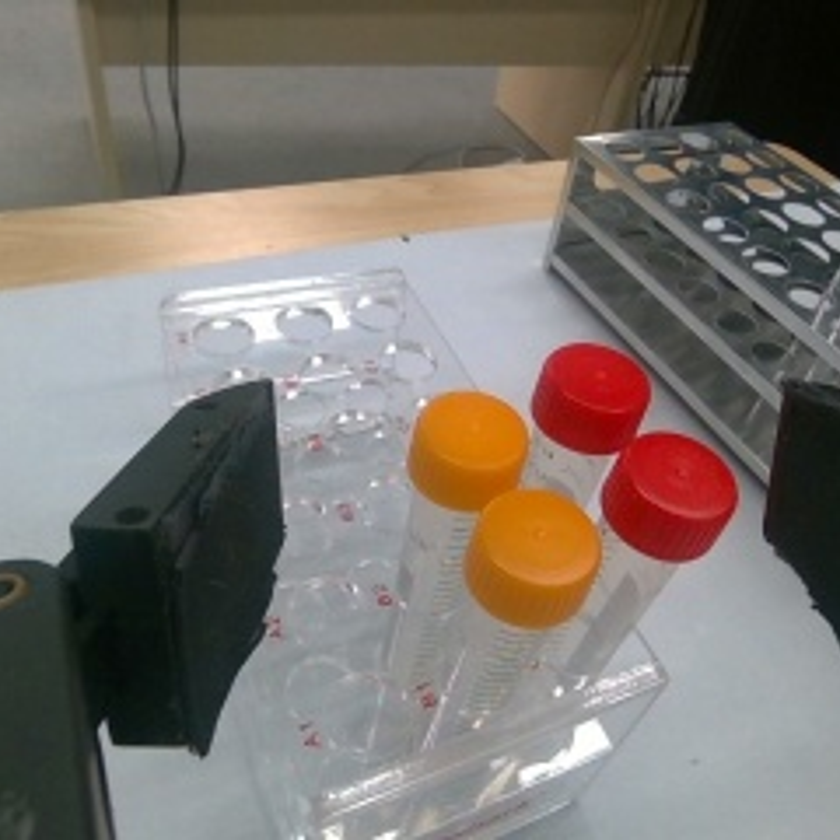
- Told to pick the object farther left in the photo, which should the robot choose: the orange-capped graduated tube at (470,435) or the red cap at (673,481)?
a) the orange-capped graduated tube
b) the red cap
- a
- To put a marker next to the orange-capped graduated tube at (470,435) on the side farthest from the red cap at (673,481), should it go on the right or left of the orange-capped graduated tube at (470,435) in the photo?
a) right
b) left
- b
